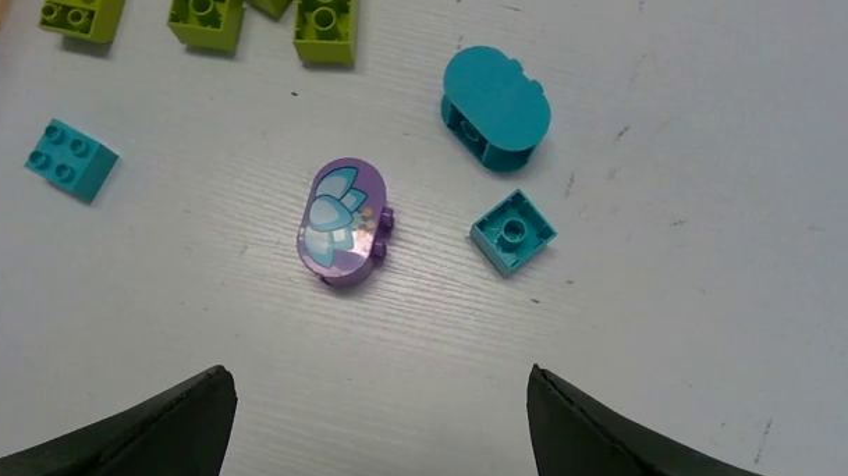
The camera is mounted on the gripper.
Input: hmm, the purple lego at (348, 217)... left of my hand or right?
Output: To line up with the purple lego at (348, 217), the gripper must shift left.
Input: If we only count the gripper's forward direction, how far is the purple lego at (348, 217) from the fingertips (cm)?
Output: The approach depth from the fingertips to the purple lego at (348, 217) is about 13.2 centimeters.
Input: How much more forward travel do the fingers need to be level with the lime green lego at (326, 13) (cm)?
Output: Depth-wise, along the approach, the lime green lego at (326, 13) lies in front of the fingers by 23.6 centimeters.
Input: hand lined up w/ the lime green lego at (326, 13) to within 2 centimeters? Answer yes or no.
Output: No.
